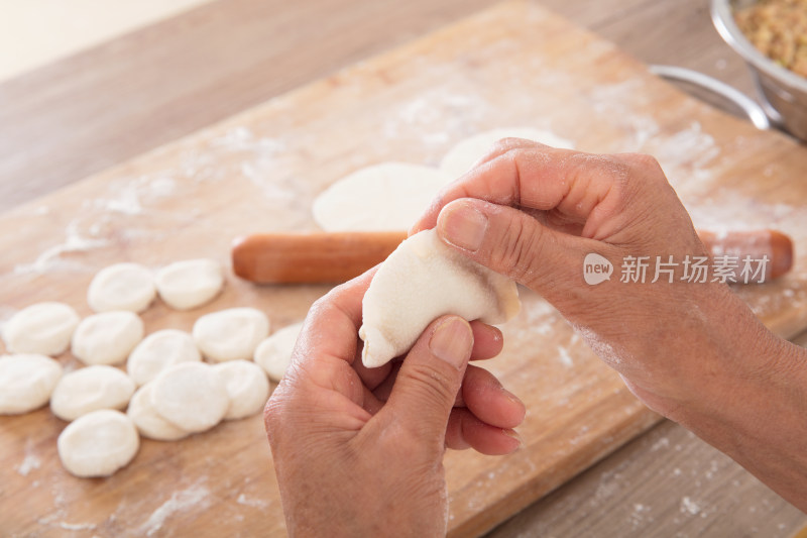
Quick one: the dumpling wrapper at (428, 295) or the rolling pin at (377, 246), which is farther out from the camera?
The rolling pin
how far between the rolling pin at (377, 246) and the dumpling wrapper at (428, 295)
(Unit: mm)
153 millimeters
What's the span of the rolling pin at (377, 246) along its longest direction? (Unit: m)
0.305 meters
